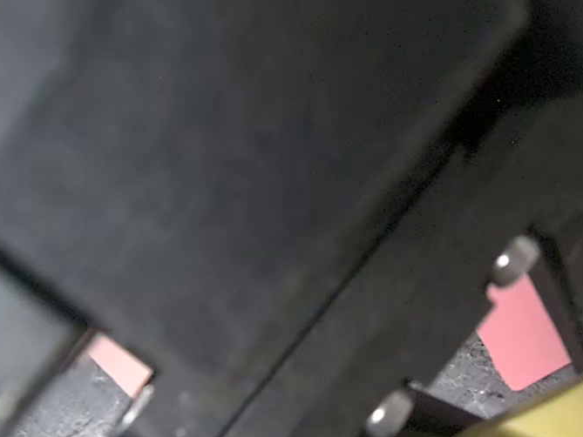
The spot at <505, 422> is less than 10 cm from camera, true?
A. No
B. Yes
B
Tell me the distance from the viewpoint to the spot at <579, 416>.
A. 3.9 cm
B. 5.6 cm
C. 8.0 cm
C
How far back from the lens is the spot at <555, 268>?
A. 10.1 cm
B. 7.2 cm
B
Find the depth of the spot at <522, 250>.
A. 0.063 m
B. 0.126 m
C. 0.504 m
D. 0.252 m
A
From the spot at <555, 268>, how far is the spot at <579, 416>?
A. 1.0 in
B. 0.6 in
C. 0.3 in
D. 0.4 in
A
